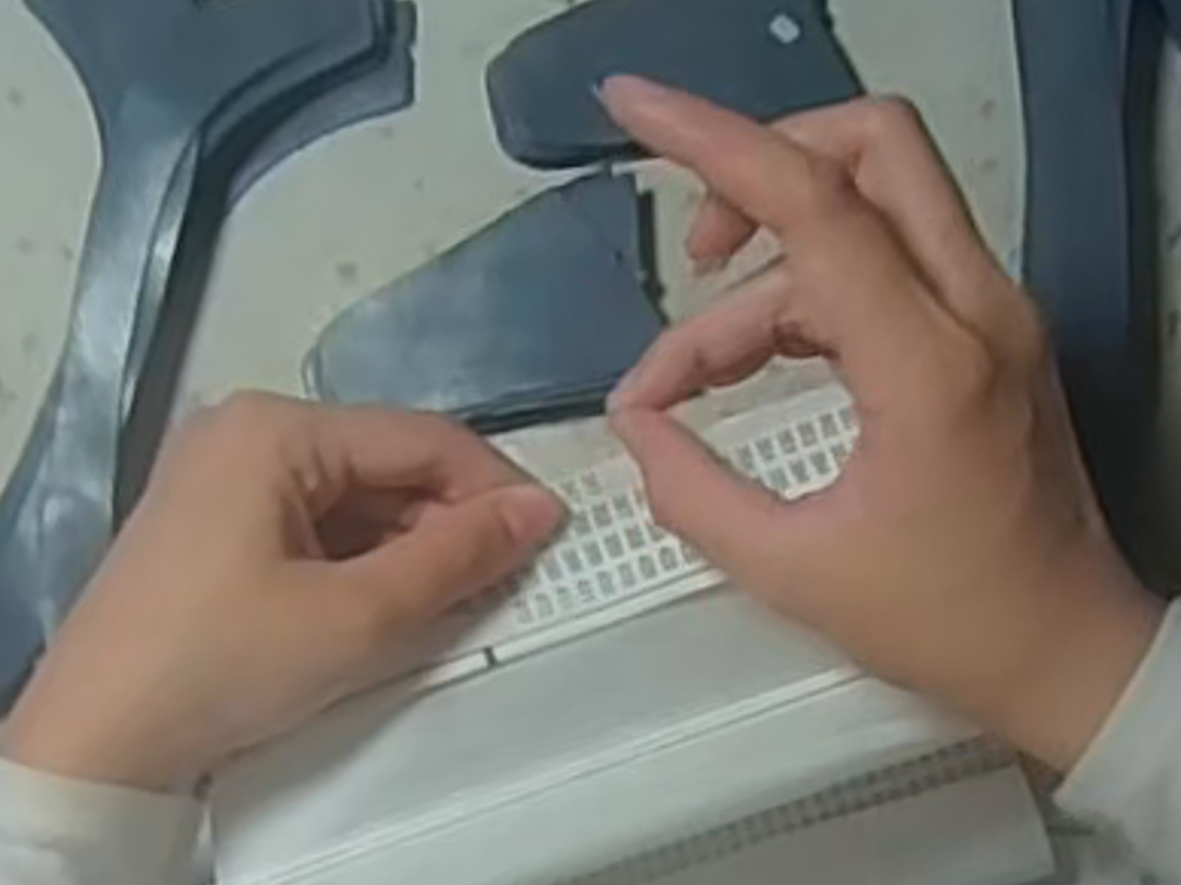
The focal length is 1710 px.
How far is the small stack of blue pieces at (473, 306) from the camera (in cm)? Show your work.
Endpoints: (315, 396), (650, 197)
Real size ≈ 10.9 cm
Size in the image = √((650 - 315)² + (396 - 197)²) = 390 px
Distance from the camera = focal length · real size / size in the image = 1710 · 10.9 / 390 = 47.8 cm
